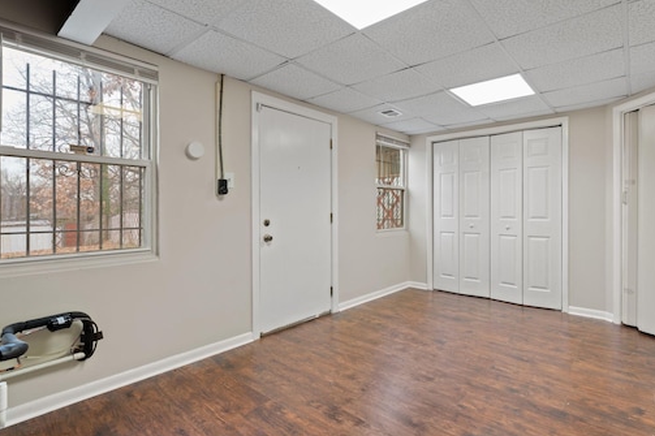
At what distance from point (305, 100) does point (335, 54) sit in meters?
1.16

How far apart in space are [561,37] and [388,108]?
6.05 ft

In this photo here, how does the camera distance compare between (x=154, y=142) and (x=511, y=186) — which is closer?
(x=154, y=142)

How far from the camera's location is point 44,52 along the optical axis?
6.83ft

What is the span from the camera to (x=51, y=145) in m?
2.14

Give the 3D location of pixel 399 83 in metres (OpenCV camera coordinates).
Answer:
(0.64, -1.19, 2.95)

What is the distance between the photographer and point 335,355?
2825 millimetres

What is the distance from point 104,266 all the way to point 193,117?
4.04ft

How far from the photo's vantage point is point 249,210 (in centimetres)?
314

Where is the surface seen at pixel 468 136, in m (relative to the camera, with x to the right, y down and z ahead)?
(1.89, -1.10, 4.42)

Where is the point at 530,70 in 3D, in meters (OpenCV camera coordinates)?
(1.62, -1.17, 2.57)

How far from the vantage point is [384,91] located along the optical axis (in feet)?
10.4

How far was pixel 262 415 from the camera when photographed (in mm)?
2055

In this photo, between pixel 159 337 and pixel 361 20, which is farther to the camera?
pixel 159 337

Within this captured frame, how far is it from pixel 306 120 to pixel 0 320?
2.74m

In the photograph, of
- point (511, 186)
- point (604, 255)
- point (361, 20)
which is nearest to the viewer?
point (361, 20)

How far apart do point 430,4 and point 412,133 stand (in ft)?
10.4

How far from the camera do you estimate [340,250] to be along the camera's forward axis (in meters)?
4.06

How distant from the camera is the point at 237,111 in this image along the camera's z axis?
9.88ft

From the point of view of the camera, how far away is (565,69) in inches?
99.4

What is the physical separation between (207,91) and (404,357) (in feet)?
8.71

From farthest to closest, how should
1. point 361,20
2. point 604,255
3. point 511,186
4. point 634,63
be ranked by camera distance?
point 511,186 → point 604,255 → point 634,63 → point 361,20

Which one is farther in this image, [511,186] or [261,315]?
[511,186]
